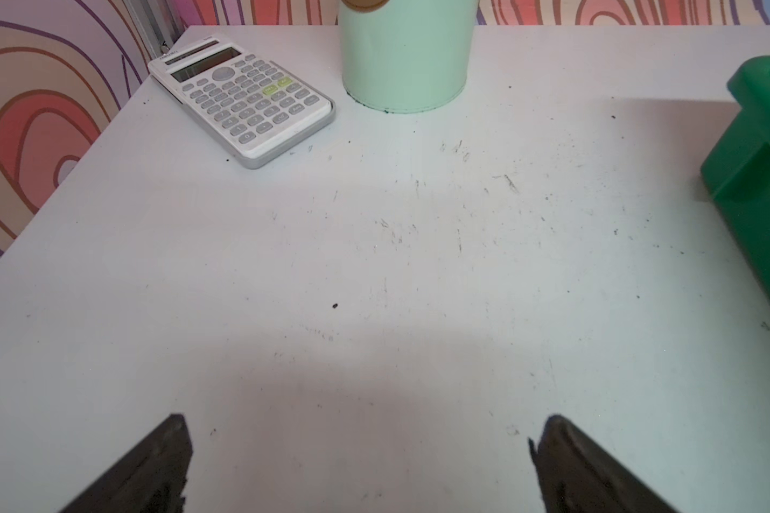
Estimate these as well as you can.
measured depth of the calculator at [243, 101] - 276 millimetres.
sideways and up-down TCP shift to the calculator at [243, 101] - Left 90 millimetres, up 46 millimetres.
